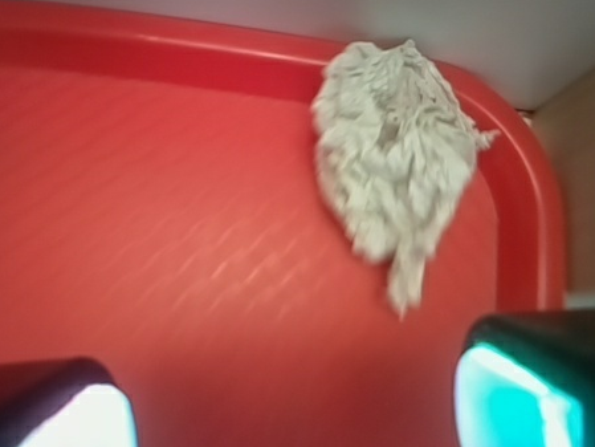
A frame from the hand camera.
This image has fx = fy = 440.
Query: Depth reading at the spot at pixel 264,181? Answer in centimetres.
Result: 17.6 centimetres
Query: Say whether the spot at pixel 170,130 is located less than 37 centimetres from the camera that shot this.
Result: yep
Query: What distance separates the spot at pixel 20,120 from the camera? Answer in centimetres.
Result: 16.7 centimetres
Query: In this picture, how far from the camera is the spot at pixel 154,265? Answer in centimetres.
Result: 16.4 centimetres
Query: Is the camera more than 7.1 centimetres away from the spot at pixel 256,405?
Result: yep
